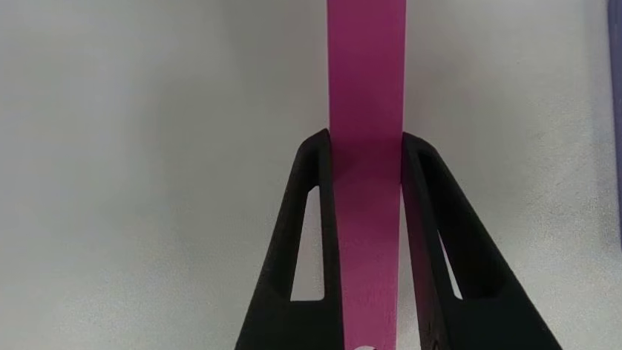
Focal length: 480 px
* **point (246, 59) distance from viewpoint:** 140 mm.
* **camera depth of point (287, 267):** 91 mm.
* **estimated 3D distance, point (385, 56) to point (465, 158):** 47 mm.
* **depth to point (482, 139):** 139 mm.
* **point (195, 315) camera range:** 157 mm.
